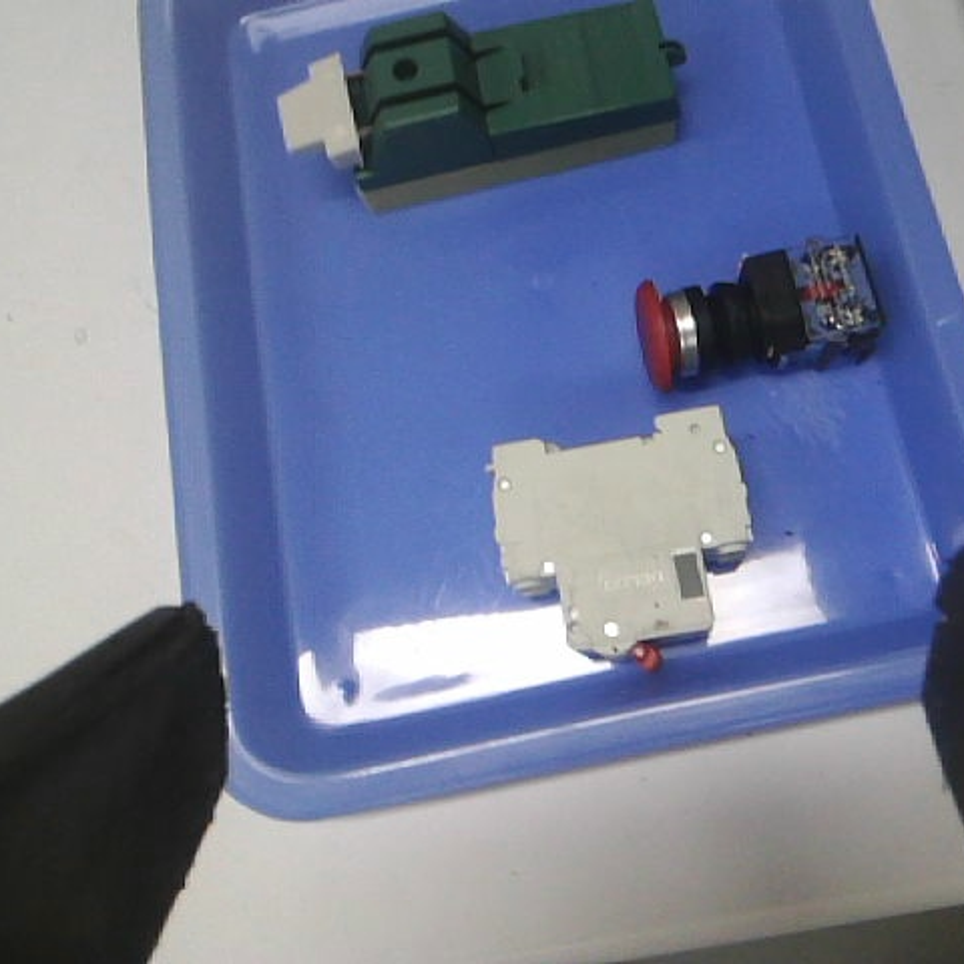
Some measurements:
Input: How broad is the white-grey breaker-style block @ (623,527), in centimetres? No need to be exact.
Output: 8
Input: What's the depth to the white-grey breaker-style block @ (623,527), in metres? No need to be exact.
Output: 0.30
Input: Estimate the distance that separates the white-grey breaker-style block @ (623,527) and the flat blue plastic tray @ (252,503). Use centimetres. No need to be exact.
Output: 13
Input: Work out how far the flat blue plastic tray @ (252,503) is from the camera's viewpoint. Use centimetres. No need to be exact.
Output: 34
